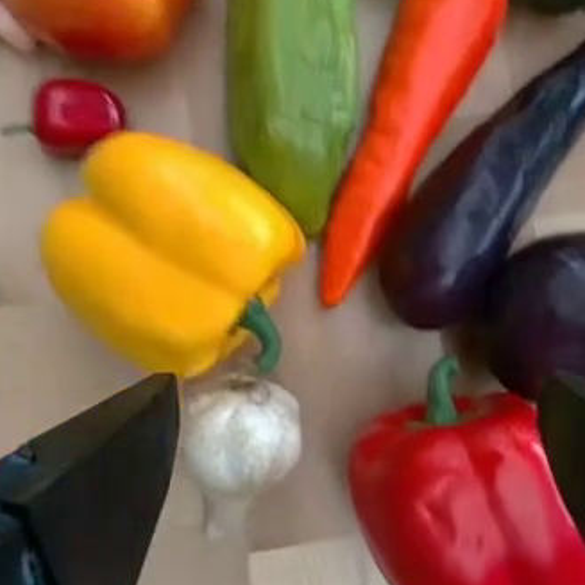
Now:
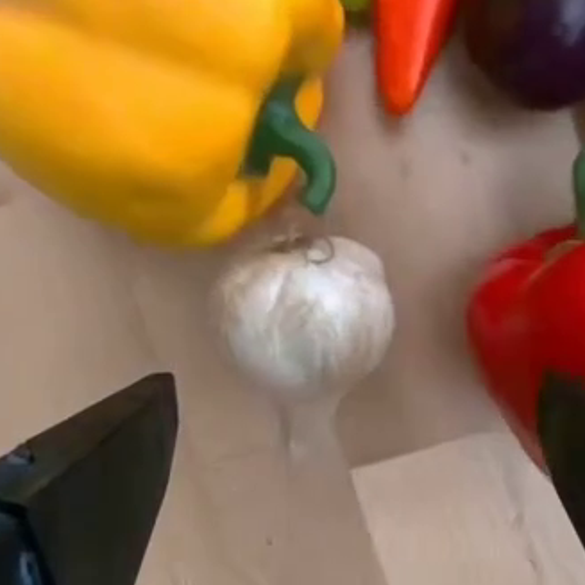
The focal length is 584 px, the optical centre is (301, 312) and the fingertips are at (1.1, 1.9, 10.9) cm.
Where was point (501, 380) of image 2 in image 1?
[363, 507]
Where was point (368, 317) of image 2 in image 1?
[284, 447]
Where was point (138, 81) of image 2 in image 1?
[171, 279]
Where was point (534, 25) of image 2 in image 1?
[420, 278]
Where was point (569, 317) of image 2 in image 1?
[409, 475]
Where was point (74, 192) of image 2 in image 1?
[106, 332]
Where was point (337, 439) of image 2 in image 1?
[244, 528]
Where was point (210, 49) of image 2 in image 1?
[222, 272]
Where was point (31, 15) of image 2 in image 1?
[109, 219]
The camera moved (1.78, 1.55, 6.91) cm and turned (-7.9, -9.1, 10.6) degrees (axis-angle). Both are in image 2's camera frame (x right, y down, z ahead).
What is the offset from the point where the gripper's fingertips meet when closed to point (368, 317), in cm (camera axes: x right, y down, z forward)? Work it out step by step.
Match in image 1: (284, 447)
Lens distortion: small
Without the rotation = (284, 447) rotated by (7.9, 9.1, -10.6) degrees = (394, 358)
Disparity in y = 358 - 317 = 41 px
Pixels from centre = 358 - 312 = 46 px
Depth = (focal length * move down - pixels from centre * move ahead) / disparity = (584 * 1.55 - 46 * 6.91) / 41 = (905.2 - 317.86) / 41 = 587.34 / 41 = 14.3 cm
Right of the camera = (x - centre x) * depth / focal length = (368 - 301) * 14.3 / 584 = 1.6 cm
Down from the camera = (y - centre y) * depth / focal length = (317 - 312) * 14.3 / 584 = 0.1 cm
Offset = (right, down, depth) - fingertips = (1.6, 0.1, 14.3) - (1.1, 1.9, 10.9) = (0.5, -1.8, 3.4) cm
Between the fingers? no
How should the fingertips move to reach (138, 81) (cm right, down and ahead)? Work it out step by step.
Match in image 1: (171, 279)
Lens distortion: small
Without the rotation = (171, 279) rotated by (7.9, 9.1, -10.6) degrees = (253, 215)
Disparity in y = 215 - 81 = 134 px
Pixels from centre = 215 - 312 = -97 px
Depth = (focal length * move down - pixels from centre * move ahead) / disparity = (584 * 1.55 - (-97) * 6.91) / 134 = (905.2 - (-670.27)) / 134 = 1575.47 / 134 = 11.8 cm
Right of the camera = (x - centre x) * depth / focal length = (138 - 301) * 11.8 / 584 = -3.3 cm
Down from the camera = (y - centre y) * depth / focal length = (81 - 312) * 11.8 / 584 = -4.7 cm
Offset = (right, down, depth) - fingertips = (-3.3, -4.7, 11.8) - (1.1, 1.9, 10.9) = (-4.4, -6.6, 0.9) cm
Between the fingers? no
